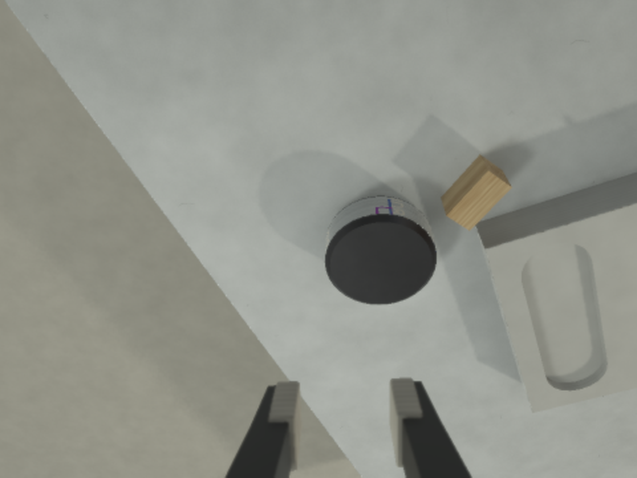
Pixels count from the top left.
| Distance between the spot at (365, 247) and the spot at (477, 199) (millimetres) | 87 |
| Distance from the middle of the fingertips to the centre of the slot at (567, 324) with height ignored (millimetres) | 238 |
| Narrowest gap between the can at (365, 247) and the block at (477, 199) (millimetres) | 18 |
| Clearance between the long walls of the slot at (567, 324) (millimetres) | 54 |
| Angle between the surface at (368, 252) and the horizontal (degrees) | 0 |
